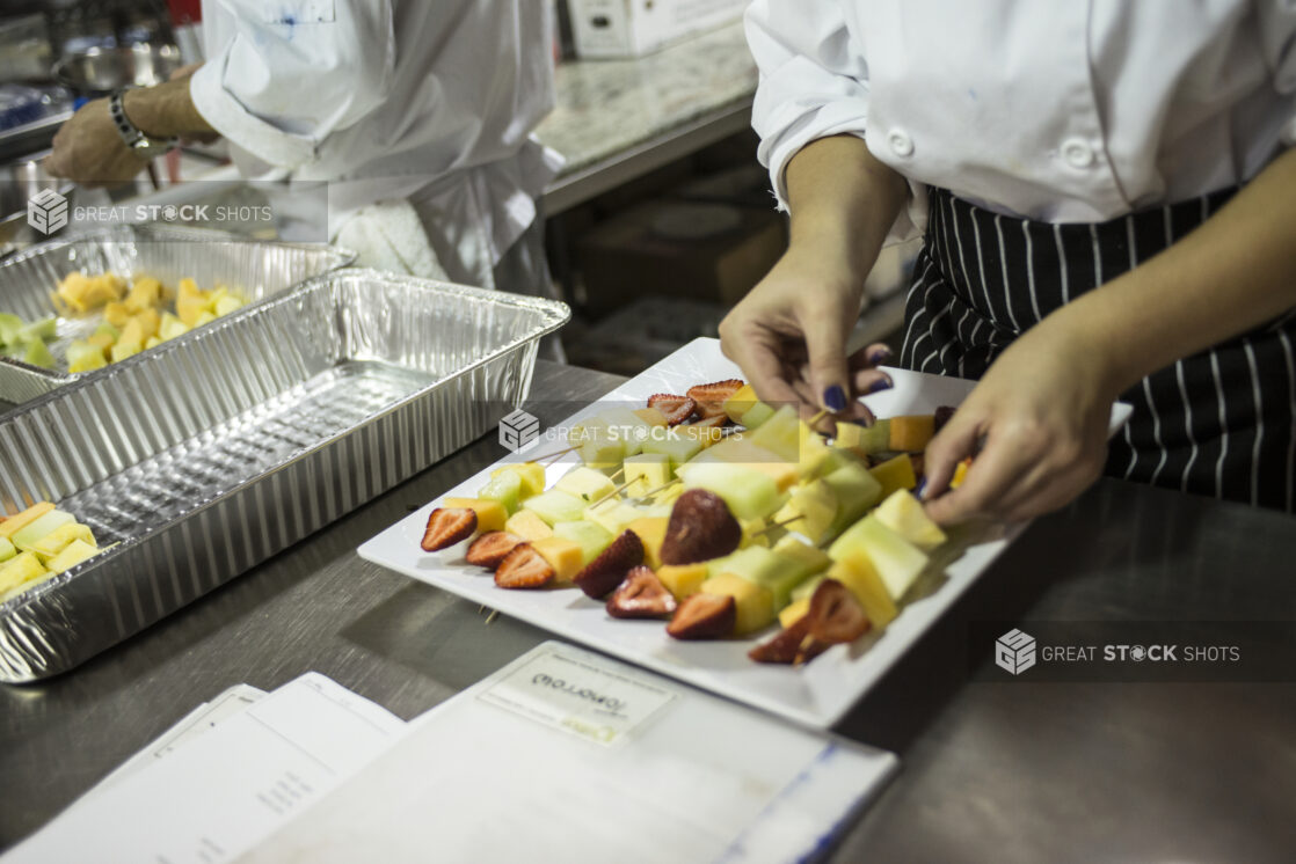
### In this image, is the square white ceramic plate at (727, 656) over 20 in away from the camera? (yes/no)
yes

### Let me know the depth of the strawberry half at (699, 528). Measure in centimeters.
89.7 cm.

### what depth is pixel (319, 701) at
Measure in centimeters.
It's about 92.1 cm away.

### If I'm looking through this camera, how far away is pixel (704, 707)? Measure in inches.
I'd estimate 33.9 in.

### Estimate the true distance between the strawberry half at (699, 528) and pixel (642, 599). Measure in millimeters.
Looks like 52 mm.

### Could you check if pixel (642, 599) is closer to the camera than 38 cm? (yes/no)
no

